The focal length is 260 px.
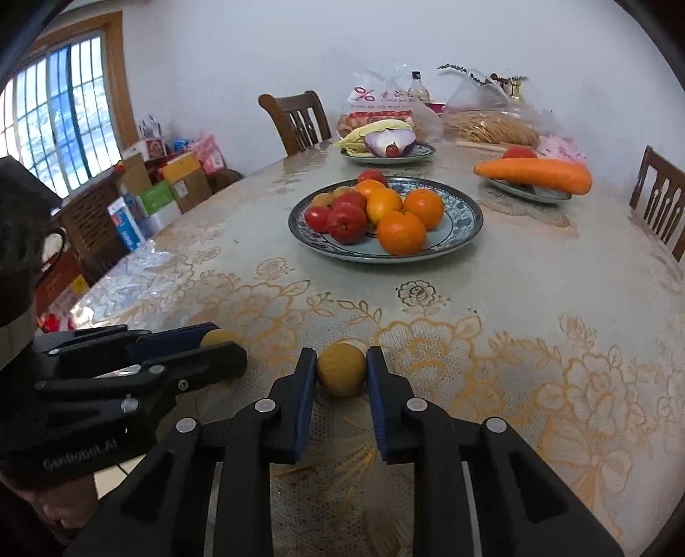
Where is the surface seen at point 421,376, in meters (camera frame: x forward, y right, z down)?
(0.121, 0.038, 0.044)

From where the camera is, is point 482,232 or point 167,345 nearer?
point 167,345

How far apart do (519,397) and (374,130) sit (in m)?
0.46

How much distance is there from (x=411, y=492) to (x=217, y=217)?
1.182 ft

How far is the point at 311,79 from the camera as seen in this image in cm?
103.7

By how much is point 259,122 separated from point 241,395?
1.64 metres

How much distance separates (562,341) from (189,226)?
0.42 meters

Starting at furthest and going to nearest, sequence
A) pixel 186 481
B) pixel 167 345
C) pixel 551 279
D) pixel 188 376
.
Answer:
pixel 551 279
pixel 167 345
pixel 188 376
pixel 186 481

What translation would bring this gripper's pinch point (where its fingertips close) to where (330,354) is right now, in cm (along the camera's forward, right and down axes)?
(-1.9, -0.6, -0.8)

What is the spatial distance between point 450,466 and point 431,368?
75 mm

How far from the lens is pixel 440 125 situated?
561 mm

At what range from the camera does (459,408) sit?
0.10 metres

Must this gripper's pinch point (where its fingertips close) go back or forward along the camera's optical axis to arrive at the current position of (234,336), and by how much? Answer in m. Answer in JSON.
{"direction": "forward", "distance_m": 0.026}

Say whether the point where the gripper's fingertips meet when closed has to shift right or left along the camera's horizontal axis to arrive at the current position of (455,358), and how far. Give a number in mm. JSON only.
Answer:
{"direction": "right", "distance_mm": 57}

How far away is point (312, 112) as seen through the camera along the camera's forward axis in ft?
3.27

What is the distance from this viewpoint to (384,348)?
0.14 m

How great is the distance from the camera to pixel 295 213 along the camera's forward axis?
23.9 cm

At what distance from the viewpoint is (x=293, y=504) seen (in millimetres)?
79

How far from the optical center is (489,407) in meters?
0.10

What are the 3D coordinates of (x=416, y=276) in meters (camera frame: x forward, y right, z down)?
(0.179, 0.051, -0.008)

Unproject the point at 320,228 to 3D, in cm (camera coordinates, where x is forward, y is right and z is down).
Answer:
(21.8, -1.9, -5.0)

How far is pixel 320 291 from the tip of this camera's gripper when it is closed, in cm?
6.3

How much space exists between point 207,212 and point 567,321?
0.44m

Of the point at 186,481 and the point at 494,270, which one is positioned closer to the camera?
the point at 186,481

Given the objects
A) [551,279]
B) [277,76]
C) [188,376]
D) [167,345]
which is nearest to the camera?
[188,376]

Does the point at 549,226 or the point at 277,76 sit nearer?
the point at 549,226

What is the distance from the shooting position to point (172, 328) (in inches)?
6.56
